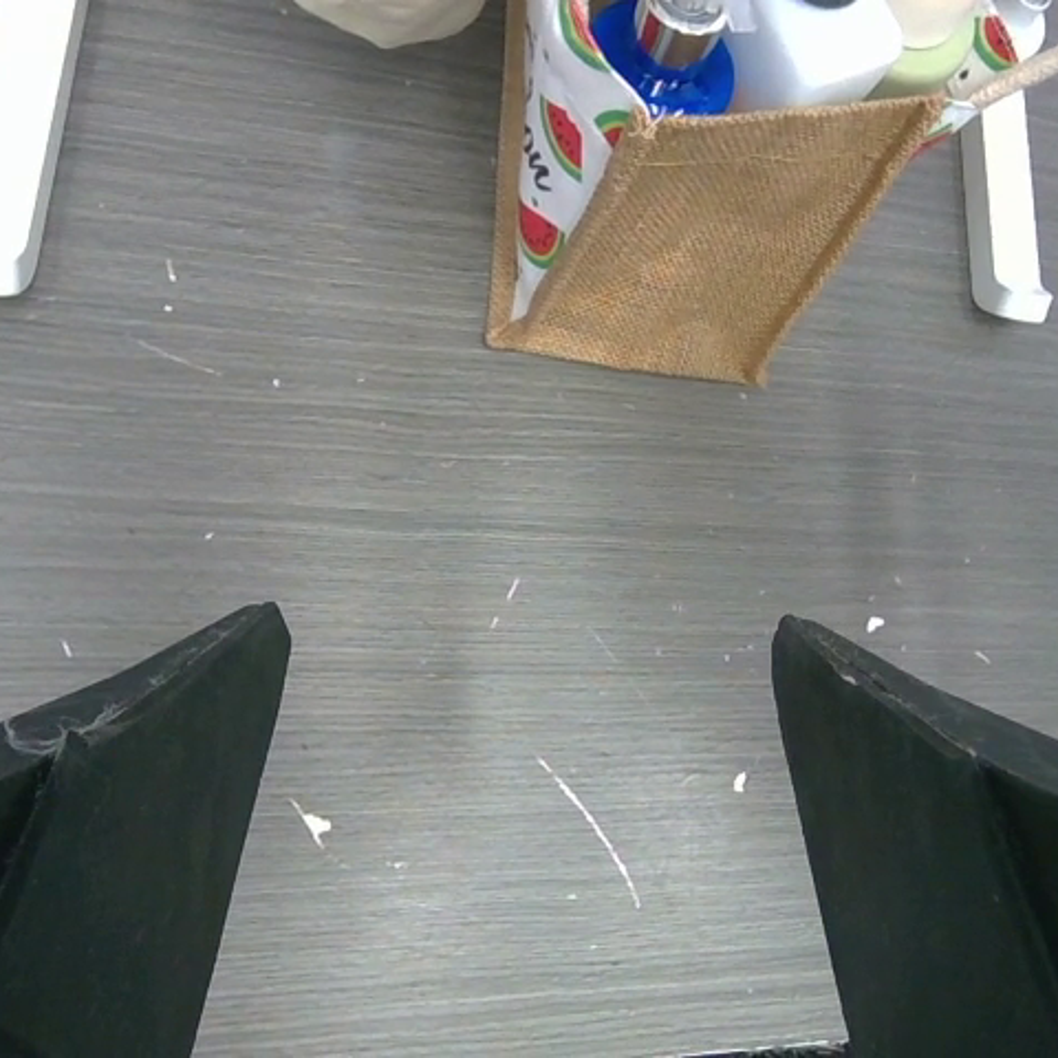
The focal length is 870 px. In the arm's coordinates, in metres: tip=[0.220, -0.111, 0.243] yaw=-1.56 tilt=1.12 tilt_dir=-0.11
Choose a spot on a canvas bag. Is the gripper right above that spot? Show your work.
Canvas bag: at (713, 225)
Spot straight below the gripper: (398, 687)
Offset right in the image ≈ 0.111 m
Offset up in the image ≈ 0.183 m
Image right, in the arm's axes = (cos(yaw), sin(yaw)) = (cos(-1.56), sin(-1.56)) = (0.011, -1.000)
Image up, in the arm's axes = (-sin(yaw), cos(yaw)) = (1.000, 0.011)
Move = offset right · image right + offset up · image up = 0.111 · (0.011, -1.000) + 0.183 · (1.000, 0.011) = (0.184, -0.109) m
Goal = tip + move = (0.220, -0.111) + (0.184, -0.109) = (0.404, -0.220) m
Distance to move = √(0.184² + (-0.109)²) = 0.214 m
Lined up (within 0.02 m)? 0.214 ≥ 0.02, so no
